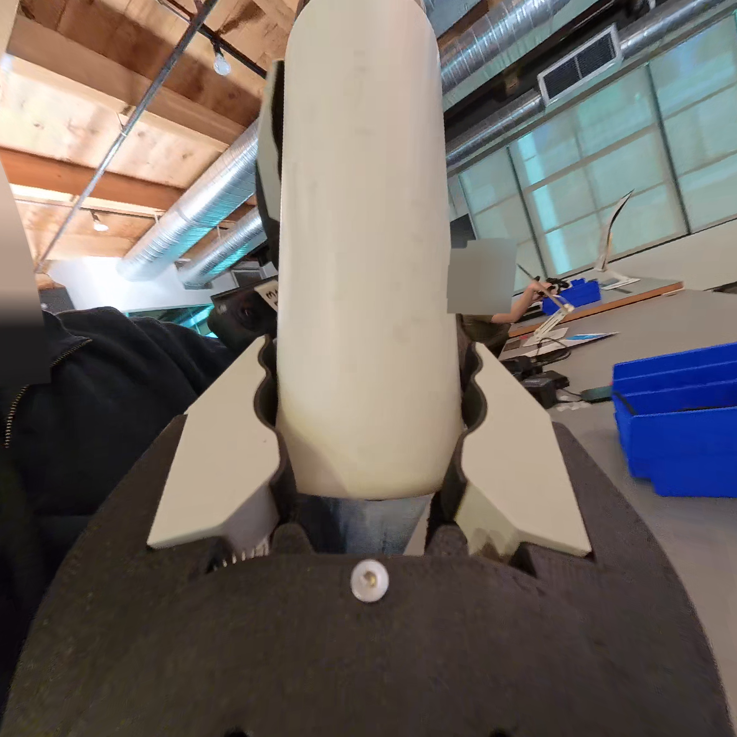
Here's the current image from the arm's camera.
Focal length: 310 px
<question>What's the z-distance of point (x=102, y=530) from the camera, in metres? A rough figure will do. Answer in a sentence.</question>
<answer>Point (x=102, y=530) sits 0.06 metres from the camera.</answer>
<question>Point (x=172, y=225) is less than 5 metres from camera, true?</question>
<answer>Yes</answer>
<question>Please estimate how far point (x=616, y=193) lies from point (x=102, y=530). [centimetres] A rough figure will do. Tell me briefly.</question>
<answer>Straight-line distance, point (x=616, y=193) to point (x=102, y=530): 559 centimetres.</answer>
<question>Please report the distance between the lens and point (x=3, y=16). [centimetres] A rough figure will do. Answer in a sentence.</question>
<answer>In this image, the depth of point (x=3, y=16) is roughly 140 centimetres.</answer>
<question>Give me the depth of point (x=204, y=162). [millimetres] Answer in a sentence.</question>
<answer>From the viewpoint of this photo, point (x=204, y=162) is 3507 millimetres away.</answer>
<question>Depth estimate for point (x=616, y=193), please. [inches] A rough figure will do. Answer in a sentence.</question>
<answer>From the viewpoint of this photo, point (x=616, y=193) is 157 inches away.</answer>
